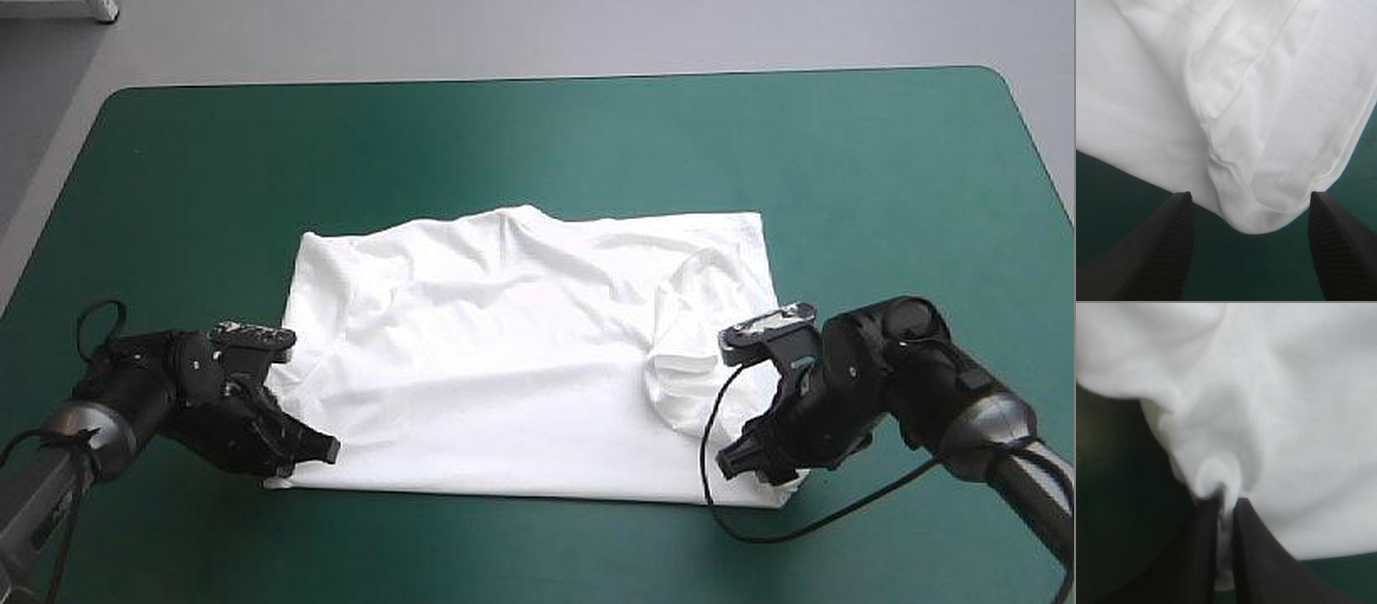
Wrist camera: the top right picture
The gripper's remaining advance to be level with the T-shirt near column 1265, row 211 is 0.033 m.
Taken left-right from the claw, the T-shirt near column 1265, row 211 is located 0.009 m to the right.
